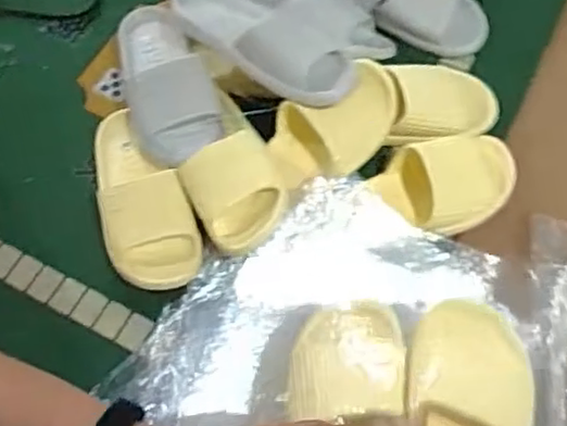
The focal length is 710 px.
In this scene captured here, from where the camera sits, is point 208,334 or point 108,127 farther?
point 108,127

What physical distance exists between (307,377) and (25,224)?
41.6 cm

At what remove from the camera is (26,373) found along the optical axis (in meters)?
0.48

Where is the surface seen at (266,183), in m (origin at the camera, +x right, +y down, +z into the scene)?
(-0.018, -0.032, 0.764)

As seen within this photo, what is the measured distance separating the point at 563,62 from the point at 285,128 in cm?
46.3

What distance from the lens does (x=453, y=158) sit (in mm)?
806

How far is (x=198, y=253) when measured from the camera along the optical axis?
2.536 feet

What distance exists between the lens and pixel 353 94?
78.7cm

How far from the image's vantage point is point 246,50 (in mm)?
815

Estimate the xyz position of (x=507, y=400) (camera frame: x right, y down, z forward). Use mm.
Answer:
(188, 157, 593)

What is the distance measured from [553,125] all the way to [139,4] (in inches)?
24.24

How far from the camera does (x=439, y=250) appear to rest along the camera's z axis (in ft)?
2.57

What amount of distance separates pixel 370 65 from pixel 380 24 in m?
0.12

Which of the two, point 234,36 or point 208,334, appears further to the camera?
point 234,36

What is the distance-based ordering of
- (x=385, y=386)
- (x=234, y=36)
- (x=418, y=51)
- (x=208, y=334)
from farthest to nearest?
(x=418, y=51) → (x=234, y=36) → (x=208, y=334) → (x=385, y=386)

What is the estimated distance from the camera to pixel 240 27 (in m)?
0.83

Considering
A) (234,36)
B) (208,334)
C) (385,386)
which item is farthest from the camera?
(234,36)

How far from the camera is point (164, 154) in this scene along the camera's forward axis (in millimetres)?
814

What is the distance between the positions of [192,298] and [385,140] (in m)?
0.28

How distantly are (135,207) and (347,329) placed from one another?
28.6 centimetres

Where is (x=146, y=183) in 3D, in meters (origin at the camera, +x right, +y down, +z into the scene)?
(-0.151, -0.033, 0.779)

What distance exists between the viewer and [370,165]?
828 millimetres

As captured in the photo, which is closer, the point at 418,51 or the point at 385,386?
the point at 385,386
